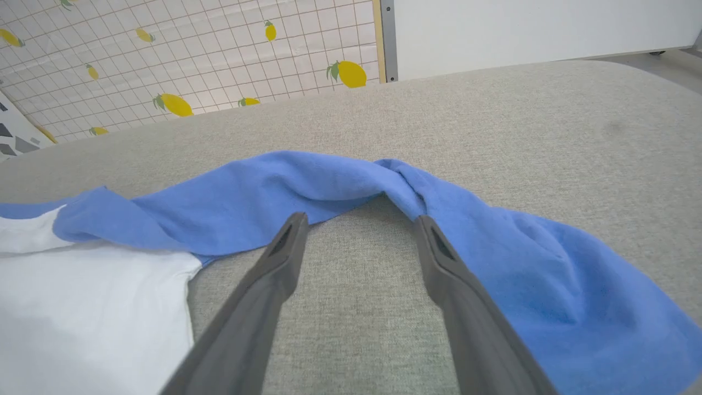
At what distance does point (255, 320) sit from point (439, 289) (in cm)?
5.1

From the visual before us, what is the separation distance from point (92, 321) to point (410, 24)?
100.1cm

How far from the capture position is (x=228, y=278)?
0.158 meters

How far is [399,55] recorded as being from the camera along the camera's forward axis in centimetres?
92.1

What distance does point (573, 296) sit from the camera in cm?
12.2

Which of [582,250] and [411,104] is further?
[411,104]

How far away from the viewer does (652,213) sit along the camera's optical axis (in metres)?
0.156

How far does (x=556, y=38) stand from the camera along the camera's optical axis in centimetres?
88.0

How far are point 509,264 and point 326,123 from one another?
207mm

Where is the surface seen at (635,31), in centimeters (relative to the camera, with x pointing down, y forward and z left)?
(-55.8, 85.8, -95.9)

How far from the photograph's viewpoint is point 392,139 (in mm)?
238

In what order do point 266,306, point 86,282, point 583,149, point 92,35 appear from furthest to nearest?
point 92,35 > point 583,149 > point 86,282 > point 266,306

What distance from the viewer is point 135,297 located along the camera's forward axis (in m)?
0.148

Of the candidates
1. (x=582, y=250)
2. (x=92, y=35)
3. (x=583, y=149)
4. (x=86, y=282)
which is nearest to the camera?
(x=582, y=250)

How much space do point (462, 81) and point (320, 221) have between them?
0.253 metres

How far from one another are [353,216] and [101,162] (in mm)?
321

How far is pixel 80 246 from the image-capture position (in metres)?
0.184

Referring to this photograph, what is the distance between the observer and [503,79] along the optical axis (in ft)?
1.008

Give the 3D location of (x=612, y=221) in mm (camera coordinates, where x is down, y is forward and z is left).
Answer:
(15, 157, -156)

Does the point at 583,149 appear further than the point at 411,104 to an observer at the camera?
No

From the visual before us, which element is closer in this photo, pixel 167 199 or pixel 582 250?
pixel 582 250

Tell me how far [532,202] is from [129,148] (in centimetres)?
41.4

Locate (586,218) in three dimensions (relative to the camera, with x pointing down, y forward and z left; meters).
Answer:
(0.013, 0.160, -0.142)
